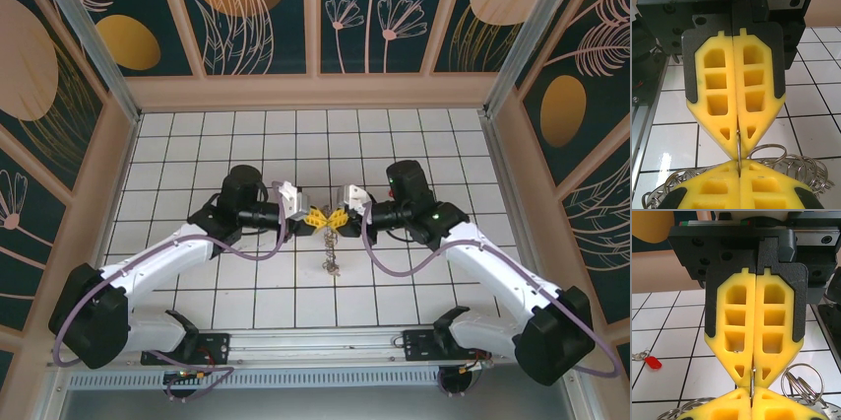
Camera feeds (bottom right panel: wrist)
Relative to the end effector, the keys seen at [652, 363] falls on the left.
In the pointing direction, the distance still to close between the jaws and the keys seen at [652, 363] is 25.1 centimeters.
